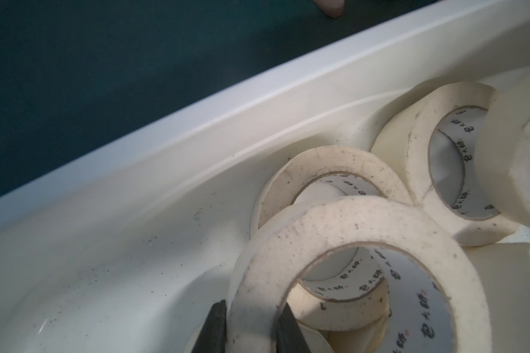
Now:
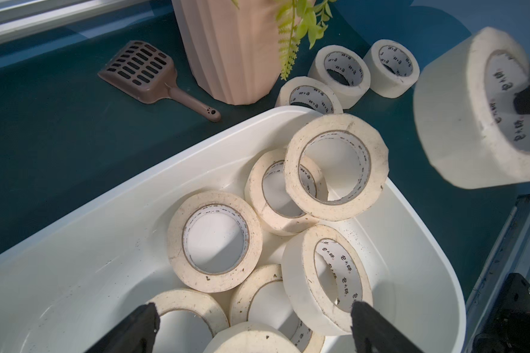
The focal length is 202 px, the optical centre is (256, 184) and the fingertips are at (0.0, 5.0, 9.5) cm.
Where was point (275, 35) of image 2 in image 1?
out of view
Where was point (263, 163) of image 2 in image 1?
[435, 107]
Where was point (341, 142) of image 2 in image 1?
out of view
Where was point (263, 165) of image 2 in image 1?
[435, 110]
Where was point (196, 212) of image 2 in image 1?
[312, 183]
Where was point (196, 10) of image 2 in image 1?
out of view
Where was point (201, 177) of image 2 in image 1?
[327, 116]
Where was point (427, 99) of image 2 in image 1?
out of view
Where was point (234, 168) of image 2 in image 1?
[374, 107]
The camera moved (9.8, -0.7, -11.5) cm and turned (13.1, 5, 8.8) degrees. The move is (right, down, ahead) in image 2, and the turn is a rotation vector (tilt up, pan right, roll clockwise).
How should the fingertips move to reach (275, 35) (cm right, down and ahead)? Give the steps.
Same point in image 1: out of view, so can't triangulate
Depth by eye ≈ 22.5 cm
Right of the camera ≈ 2.1 cm
Down from the camera ≈ -15.6 cm
Offset = (right, down, depth) - fingertips = (2.1, -15.6, 22.5) - (0.0, 5.0, 9.5) = (2.1, -20.6, 13.0) cm
Between the fingers? no
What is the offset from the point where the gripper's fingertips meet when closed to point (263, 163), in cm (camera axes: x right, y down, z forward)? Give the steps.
Same point in image 1: (435, 107)
Lens distortion: small
With the camera's turn undone = (435, 107) rotated by (-13.1, -5, -8.8) degrees = (387, 138)
Disparity in x = 387 - 263 = 124 px
Pixels from centre = 387 - 256 = 131 px
Depth = (focal length × move right - pixels from centre × move ahead) / disparity = (202 × 9.8 - 131 × (-11.5)) / 124 = (1979.6 - (-1506.5)) / 124 = 3486.1 / 124 = 28.1 cm
Right of the camera ≈ 0.9 cm
Down from the camera ≈ -2.7 cm
Offset = (right, down, depth) - fingertips = (0.9, -2.7, 28.1) - (0.0, 5.0, 9.5) = (0.9, -7.7, 18.6) cm
Between the fingers? no
